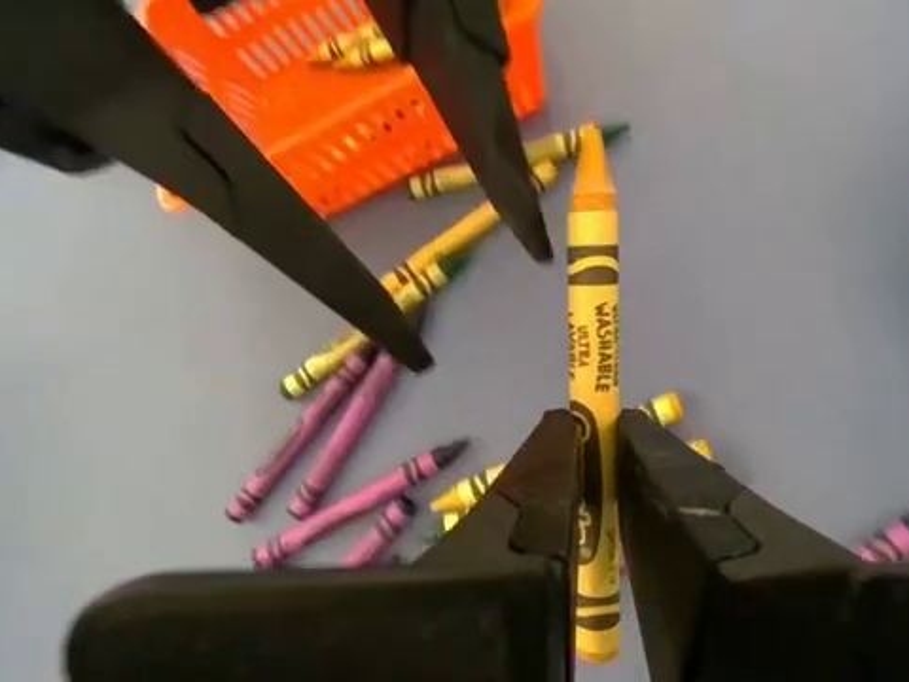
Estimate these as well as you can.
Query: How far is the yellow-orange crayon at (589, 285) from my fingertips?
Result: From the end effector fingertips to the yellow-orange crayon at (589, 285) it is 2.9 centimetres.
